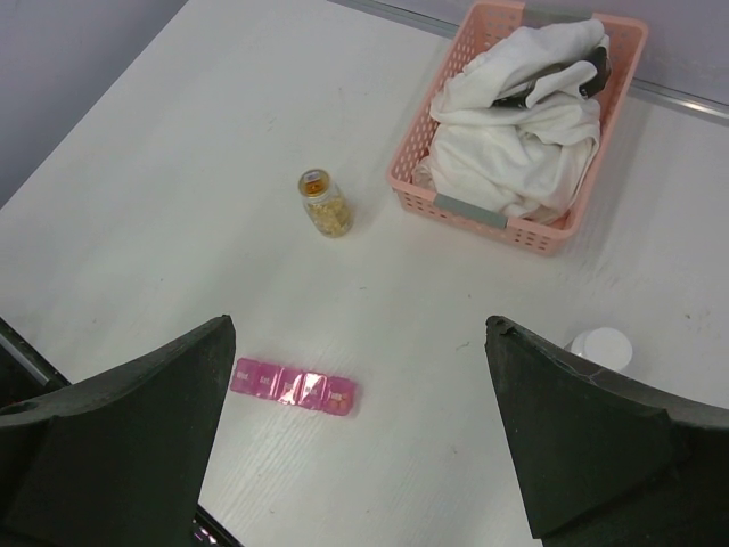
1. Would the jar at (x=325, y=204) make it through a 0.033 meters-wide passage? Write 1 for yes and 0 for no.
0
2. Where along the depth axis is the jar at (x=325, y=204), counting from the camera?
roughly 50.6 centimeters
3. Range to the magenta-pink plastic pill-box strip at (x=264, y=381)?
roughly 50.1 centimeters
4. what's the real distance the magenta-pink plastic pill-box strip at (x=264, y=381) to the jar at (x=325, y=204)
roughly 21.1 centimeters
